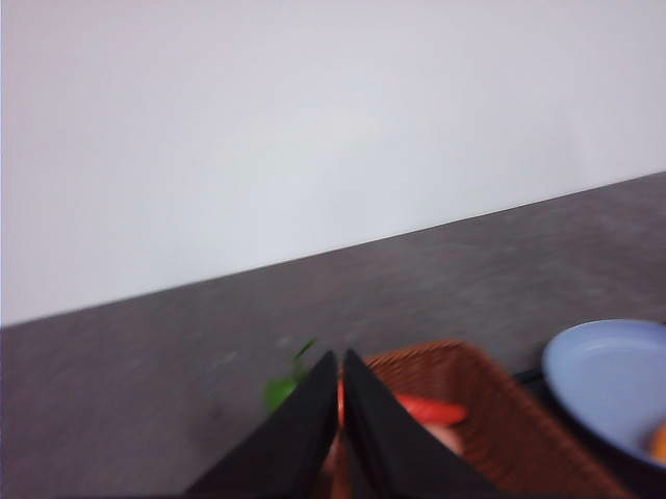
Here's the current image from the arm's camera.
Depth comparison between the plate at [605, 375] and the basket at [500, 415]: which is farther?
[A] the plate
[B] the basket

[A] the plate

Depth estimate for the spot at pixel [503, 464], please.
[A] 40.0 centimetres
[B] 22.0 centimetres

[A] 40.0 centimetres

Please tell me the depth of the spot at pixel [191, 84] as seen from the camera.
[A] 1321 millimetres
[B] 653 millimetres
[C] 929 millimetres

[B] 653 millimetres

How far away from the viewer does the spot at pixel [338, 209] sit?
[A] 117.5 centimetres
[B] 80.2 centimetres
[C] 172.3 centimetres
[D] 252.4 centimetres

[B] 80.2 centimetres

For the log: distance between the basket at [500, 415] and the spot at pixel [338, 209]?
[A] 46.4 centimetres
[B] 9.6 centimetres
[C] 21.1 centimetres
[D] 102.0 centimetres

[A] 46.4 centimetres

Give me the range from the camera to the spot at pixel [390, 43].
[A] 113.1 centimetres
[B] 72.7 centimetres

[B] 72.7 centimetres

